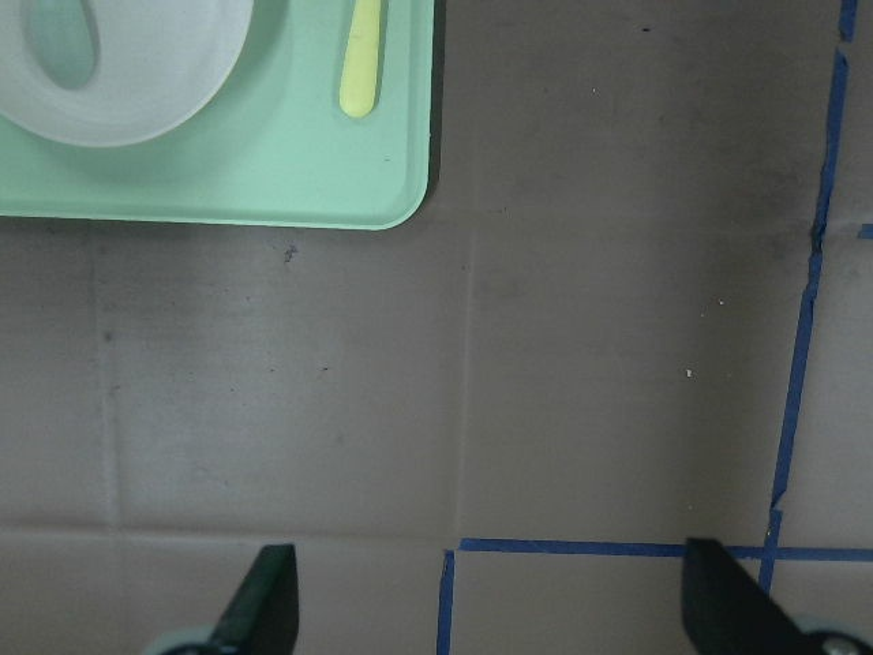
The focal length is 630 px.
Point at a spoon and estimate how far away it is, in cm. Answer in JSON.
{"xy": [59, 26], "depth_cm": 38.9}
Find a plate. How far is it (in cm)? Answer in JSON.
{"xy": [168, 53], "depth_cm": 39.4}
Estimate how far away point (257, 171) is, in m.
0.410
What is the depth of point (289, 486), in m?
0.454
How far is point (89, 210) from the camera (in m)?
0.413
